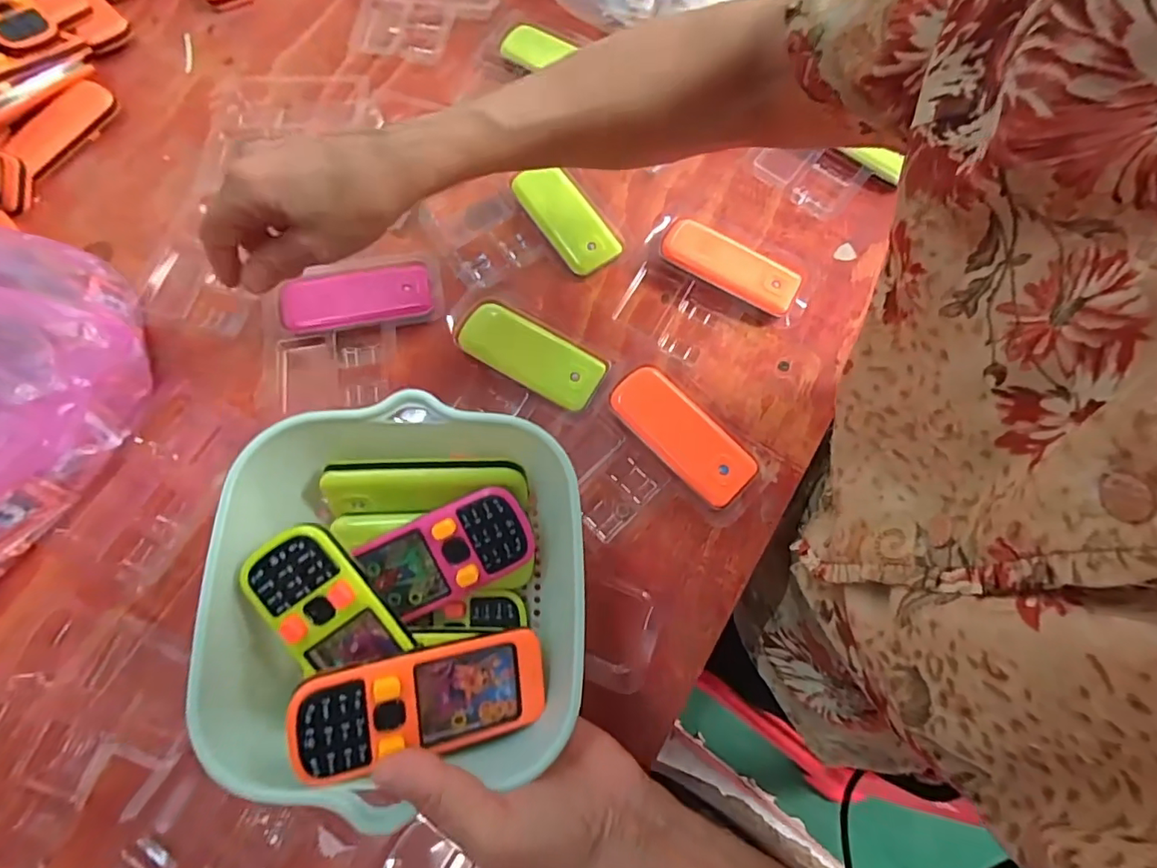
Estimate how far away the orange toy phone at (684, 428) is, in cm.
36.7
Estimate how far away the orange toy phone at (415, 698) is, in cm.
23.4
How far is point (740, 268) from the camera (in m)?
0.398
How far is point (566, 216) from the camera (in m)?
0.413
